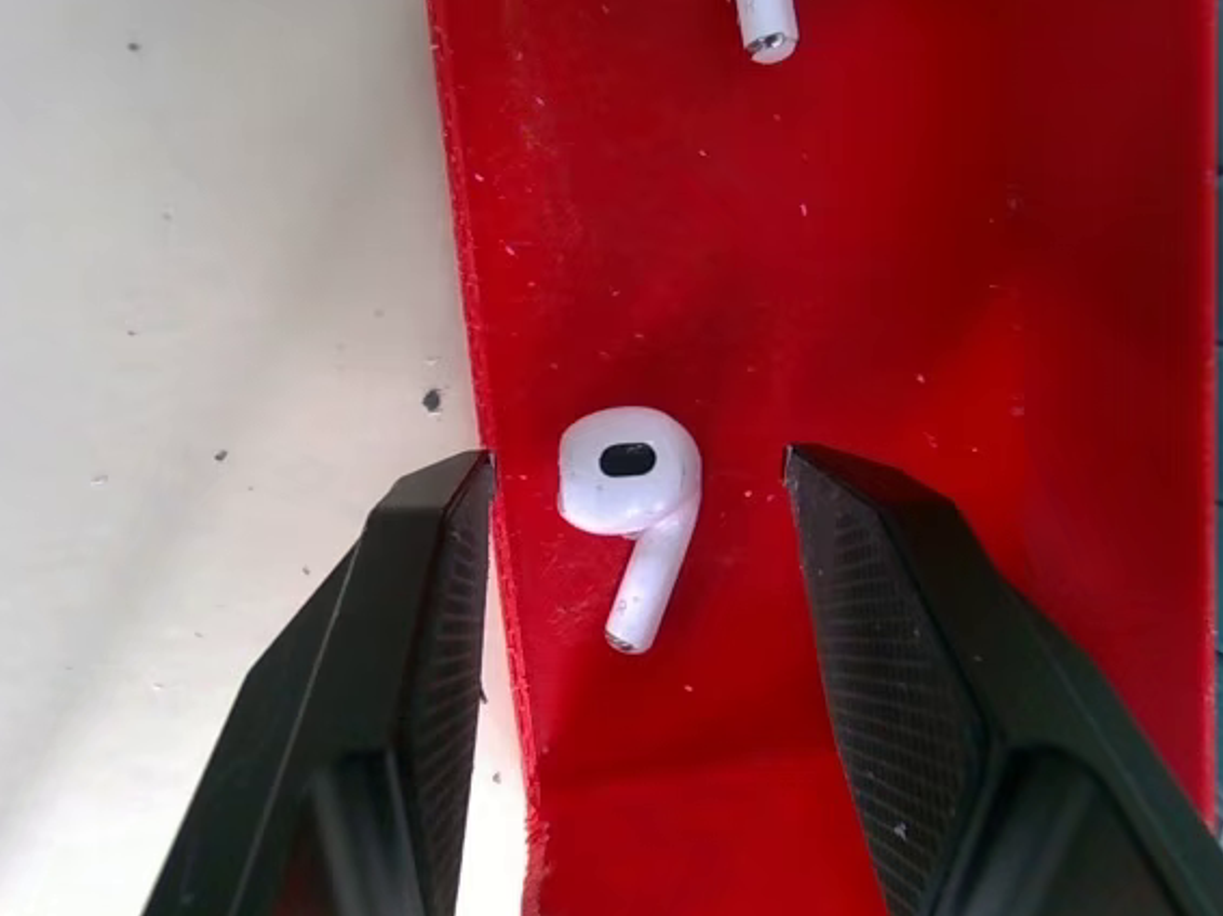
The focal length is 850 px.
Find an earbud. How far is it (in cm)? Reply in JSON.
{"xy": [632, 461], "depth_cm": 12.3}
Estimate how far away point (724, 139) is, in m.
0.13
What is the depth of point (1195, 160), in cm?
9.2
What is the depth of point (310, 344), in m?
0.14
